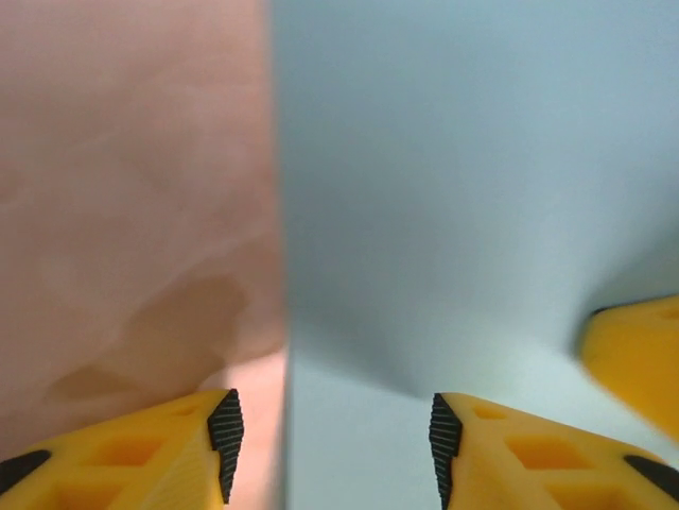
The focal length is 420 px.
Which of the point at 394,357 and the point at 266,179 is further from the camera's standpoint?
the point at 394,357

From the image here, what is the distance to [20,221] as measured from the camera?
67 millimetres

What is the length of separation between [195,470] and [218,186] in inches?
2.00

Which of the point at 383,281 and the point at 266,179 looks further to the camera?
the point at 383,281

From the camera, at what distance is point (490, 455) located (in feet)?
0.21

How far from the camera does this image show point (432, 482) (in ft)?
0.51

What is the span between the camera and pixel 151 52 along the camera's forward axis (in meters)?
0.07

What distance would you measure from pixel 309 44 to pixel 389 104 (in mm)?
24

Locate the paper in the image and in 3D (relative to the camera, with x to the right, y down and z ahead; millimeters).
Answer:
(456, 190), at (35, -19, 117)

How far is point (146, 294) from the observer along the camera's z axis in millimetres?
81

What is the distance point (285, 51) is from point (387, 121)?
2.9 cm

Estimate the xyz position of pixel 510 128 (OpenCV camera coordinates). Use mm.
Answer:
(52, -38, 122)

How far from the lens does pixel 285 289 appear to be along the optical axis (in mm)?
97

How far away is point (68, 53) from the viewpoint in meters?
0.06

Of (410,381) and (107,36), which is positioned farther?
(410,381)

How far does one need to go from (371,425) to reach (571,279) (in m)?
0.09

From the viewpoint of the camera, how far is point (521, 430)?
0.234ft

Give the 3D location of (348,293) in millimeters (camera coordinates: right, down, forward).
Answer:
(4, 9, 107)
